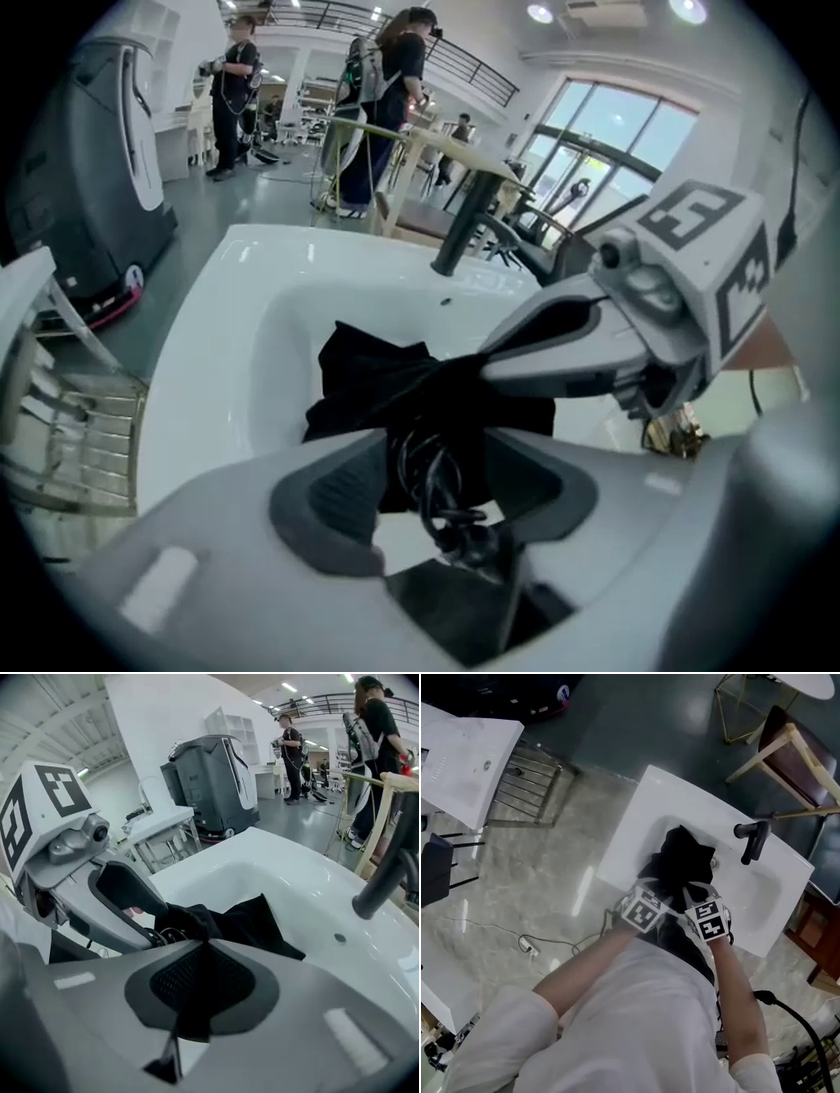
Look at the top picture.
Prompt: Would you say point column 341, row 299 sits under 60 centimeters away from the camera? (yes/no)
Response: Yes.

